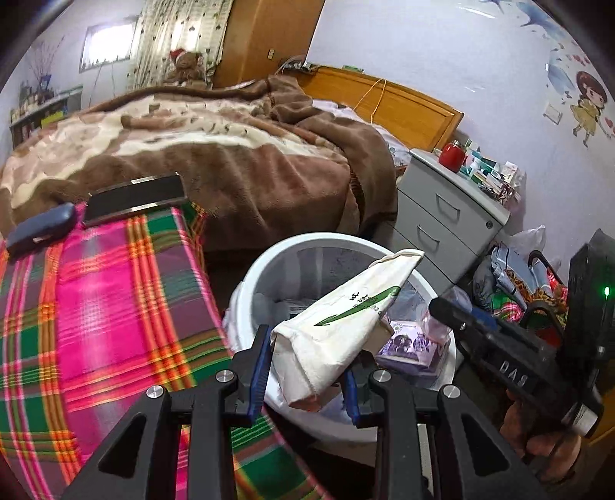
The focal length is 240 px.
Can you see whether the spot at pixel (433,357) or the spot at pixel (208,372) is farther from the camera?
spot at pixel (433,357)
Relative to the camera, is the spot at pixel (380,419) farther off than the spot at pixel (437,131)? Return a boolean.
false
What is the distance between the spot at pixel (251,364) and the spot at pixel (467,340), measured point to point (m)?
0.136
